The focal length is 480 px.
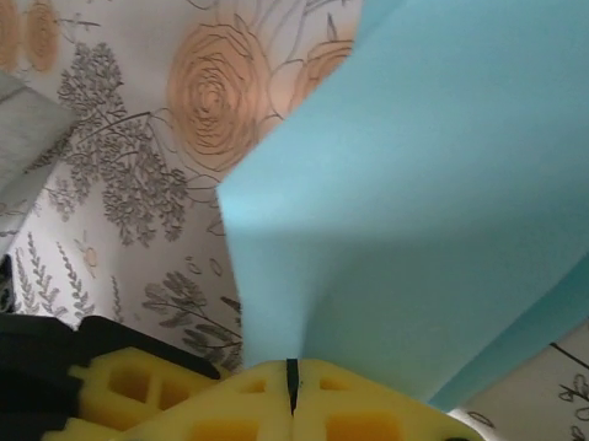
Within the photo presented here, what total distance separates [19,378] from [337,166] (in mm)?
82

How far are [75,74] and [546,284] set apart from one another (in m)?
0.167

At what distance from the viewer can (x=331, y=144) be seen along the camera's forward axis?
3.02 inches

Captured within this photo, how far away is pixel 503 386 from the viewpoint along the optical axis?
0.293 ft

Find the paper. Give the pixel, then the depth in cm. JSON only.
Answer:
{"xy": [478, 130], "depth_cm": 6.7}

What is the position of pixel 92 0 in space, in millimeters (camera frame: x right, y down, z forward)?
(-69, -75, 158)

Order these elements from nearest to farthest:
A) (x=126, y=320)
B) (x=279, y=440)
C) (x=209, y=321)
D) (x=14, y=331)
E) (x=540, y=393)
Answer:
1. (x=279, y=440)
2. (x=540, y=393)
3. (x=14, y=331)
4. (x=209, y=321)
5. (x=126, y=320)

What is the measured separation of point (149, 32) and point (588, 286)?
5.09 inches

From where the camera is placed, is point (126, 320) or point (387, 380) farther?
point (126, 320)

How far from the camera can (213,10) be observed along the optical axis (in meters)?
0.123

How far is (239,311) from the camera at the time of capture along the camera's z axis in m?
0.133

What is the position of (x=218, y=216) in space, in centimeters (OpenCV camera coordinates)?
(-2.1, -0.1, 13.3)

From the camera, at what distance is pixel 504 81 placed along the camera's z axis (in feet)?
0.212

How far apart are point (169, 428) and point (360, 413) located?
0.091ft

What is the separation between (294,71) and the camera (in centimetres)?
10.9

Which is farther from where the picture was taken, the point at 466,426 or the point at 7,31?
the point at 7,31

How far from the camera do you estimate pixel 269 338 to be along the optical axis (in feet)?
0.310

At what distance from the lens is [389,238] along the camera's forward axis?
0.075 meters
